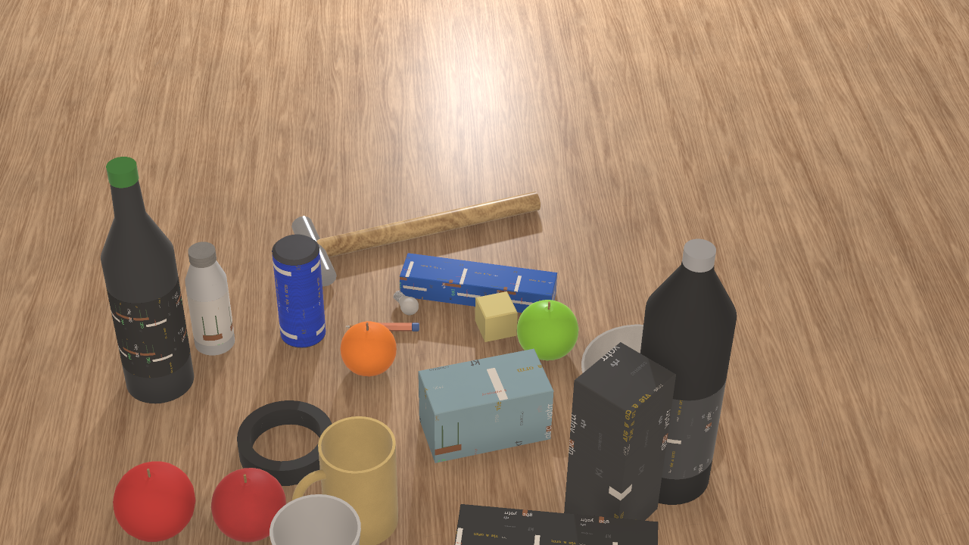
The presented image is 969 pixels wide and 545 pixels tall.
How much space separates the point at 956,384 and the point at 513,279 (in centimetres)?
52.5

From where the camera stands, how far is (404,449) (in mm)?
1579

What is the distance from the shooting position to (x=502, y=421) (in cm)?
155.2

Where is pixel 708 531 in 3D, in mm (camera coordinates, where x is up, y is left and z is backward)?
(-267, -230, -1498)

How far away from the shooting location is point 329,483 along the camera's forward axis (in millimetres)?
1427

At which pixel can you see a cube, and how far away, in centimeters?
(496, 316), 168.7 centimeters

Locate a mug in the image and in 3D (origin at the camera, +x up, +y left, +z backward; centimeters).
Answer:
(359, 487), at (-20.9, 12.1, -141.7)

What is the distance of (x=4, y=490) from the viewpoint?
1.527m

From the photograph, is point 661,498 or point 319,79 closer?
point 661,498

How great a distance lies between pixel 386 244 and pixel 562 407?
0.354m

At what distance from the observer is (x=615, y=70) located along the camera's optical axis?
2162 mm

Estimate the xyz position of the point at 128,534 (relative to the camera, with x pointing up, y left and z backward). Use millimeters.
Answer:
(-267, 363, -1484)

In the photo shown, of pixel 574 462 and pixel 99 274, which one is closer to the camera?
pixel 574 462

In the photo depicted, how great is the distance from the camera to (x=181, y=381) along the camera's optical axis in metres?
1.624

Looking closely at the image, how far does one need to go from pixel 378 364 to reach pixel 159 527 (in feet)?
1.040

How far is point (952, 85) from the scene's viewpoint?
2144 mm

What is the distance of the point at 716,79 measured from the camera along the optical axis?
2.147 metres

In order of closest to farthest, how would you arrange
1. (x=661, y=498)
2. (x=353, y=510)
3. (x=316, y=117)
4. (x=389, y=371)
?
(x=353, y=510), (x=661, y=498), (x=389, y=371), (x=316, y=117)

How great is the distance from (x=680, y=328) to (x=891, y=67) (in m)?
0.979
